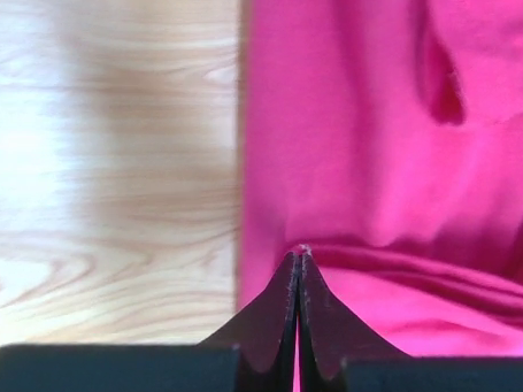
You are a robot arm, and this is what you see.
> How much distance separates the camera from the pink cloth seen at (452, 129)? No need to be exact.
6 inches
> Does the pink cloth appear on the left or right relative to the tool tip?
Right
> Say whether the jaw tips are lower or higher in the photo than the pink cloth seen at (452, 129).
Lower
